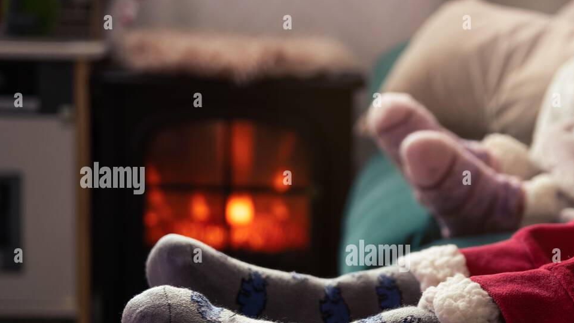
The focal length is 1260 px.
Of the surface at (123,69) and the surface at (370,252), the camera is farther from the surface at (123,69).
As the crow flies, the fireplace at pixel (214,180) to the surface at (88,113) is 0.17 metres.
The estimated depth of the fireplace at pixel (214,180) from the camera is 1.54 metres.
